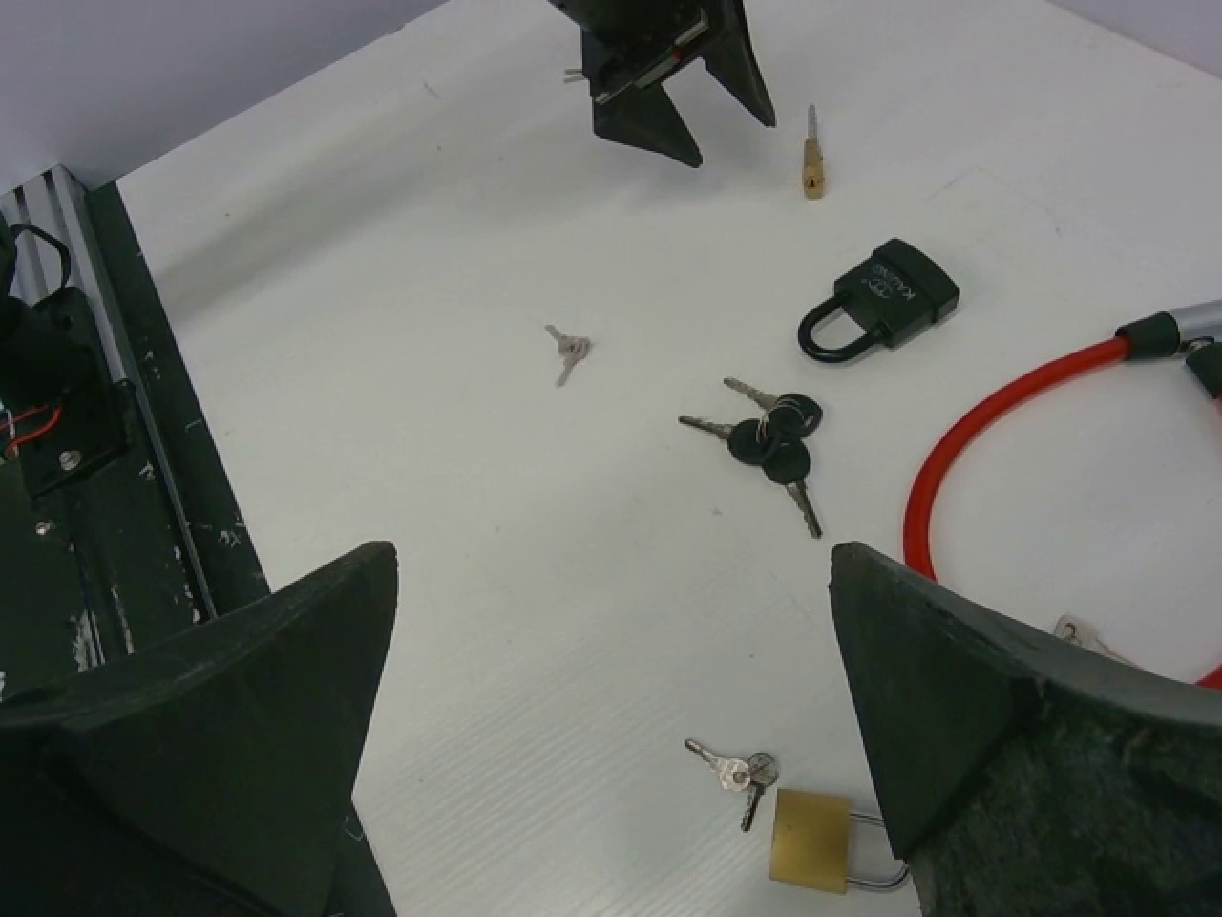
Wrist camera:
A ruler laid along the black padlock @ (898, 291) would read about 3.5 inches.
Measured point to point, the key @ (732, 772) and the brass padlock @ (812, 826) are 1.6 inches apart.
